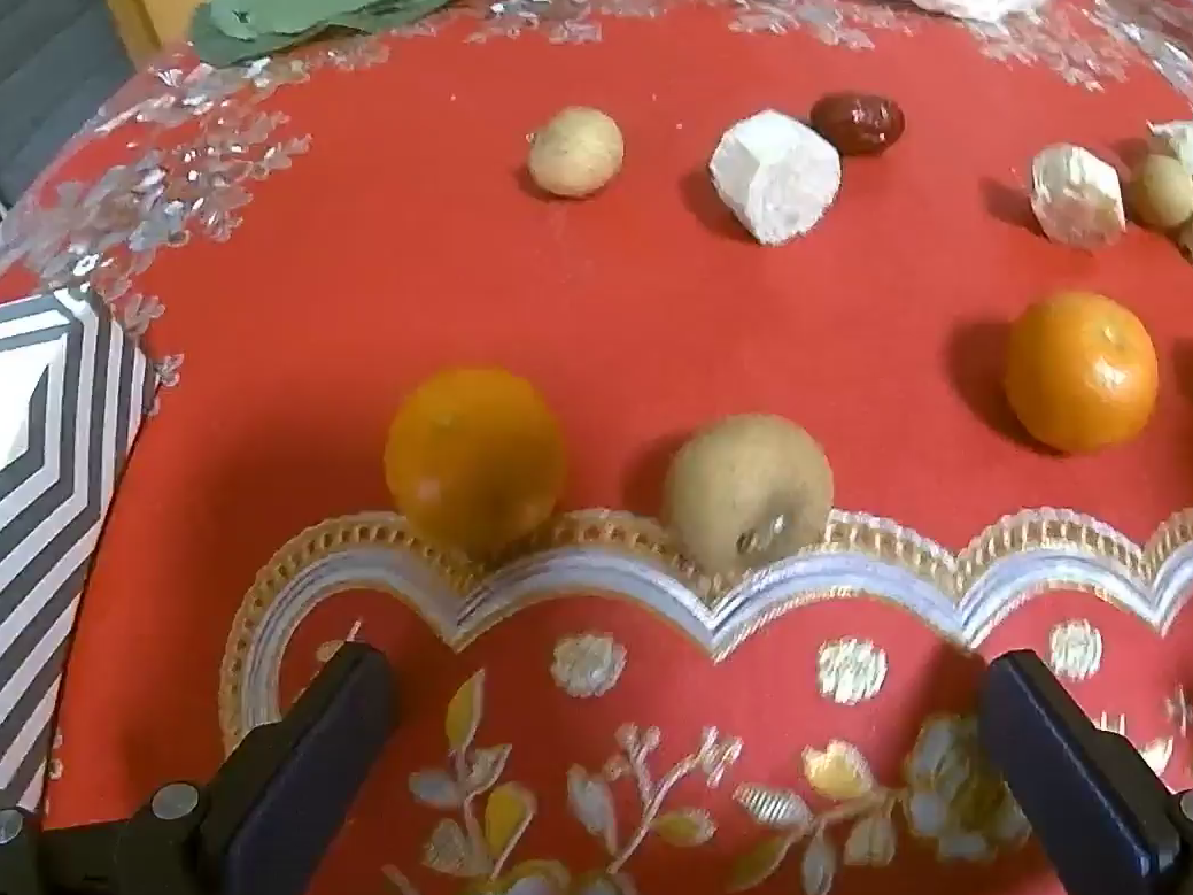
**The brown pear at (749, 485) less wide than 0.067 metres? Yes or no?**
yes

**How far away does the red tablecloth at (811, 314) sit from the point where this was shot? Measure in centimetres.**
15.8 centimetres

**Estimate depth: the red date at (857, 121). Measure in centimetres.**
18.0 centimetres

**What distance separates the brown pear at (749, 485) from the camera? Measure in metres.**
0.108 metres

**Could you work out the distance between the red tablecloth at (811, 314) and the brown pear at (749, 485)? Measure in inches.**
2.6 inches

